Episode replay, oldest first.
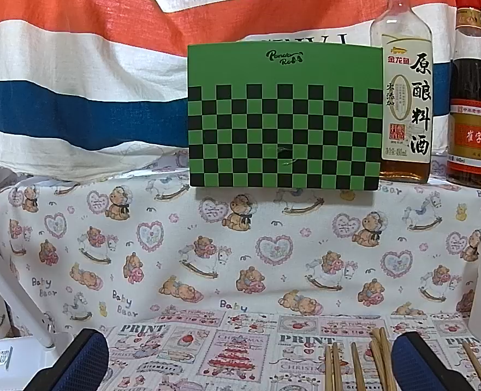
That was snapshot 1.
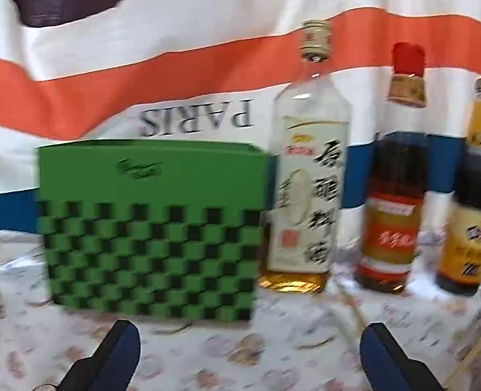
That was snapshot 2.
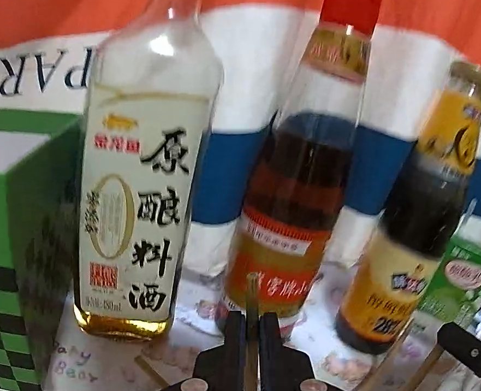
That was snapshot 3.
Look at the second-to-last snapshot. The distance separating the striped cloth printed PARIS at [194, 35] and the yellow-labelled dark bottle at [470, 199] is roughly 326 mm.
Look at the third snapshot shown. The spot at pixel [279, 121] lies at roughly 199 mm from the camera.
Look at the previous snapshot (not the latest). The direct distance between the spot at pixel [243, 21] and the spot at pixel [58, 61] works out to 189 mm.
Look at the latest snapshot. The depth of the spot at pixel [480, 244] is 290 mm.
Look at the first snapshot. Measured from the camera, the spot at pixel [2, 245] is 362 mm away.
